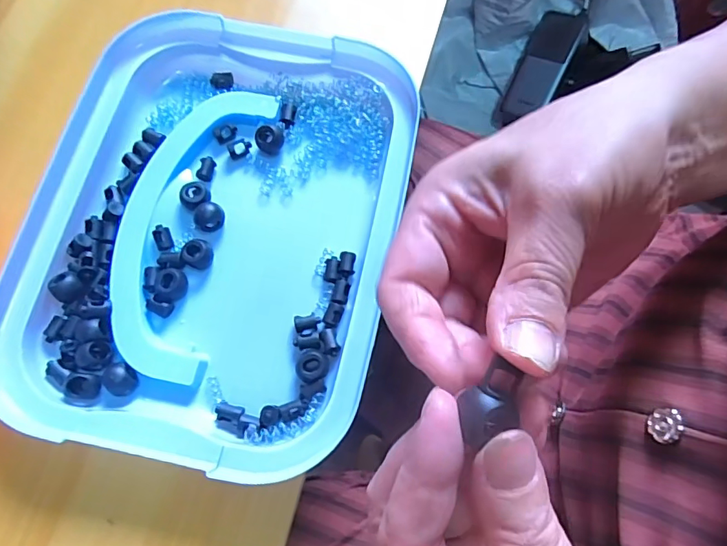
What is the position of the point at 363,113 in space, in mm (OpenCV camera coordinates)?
(0, -102, 309)

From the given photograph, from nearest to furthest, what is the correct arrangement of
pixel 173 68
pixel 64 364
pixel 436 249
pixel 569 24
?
pixel 436 249
pixel 64 364
pixel 173 68
pixel 569 24

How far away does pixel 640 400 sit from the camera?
0.742 ft

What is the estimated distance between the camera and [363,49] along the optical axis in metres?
0.31

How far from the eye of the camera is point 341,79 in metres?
0.31

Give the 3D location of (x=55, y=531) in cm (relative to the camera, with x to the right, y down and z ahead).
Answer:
(-16.4, 13.7, 25.7)

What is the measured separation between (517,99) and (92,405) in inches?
21.17

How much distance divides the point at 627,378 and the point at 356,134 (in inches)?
8.17

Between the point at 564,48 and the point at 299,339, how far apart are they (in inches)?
20.23

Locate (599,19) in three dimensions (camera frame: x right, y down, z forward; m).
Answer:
(0.311, -0.334, 0.639)

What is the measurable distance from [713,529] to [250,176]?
0.949ft

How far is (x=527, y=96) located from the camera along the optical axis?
0.58 metres

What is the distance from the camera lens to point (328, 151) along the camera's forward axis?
0.31m

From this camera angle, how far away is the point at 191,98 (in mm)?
329

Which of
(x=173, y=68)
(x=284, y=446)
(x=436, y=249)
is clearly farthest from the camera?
(x=173, y=68)

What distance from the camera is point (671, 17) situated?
612 millimetres

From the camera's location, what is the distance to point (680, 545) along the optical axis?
0.633 feet

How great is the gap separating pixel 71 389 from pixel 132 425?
43mm

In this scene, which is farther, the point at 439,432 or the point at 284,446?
the point at 284,446

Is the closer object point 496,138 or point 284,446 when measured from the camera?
point 496,138

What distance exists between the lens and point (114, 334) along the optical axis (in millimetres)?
272

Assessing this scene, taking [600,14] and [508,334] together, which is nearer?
[508,334]

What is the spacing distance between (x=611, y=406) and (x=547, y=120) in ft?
0.51
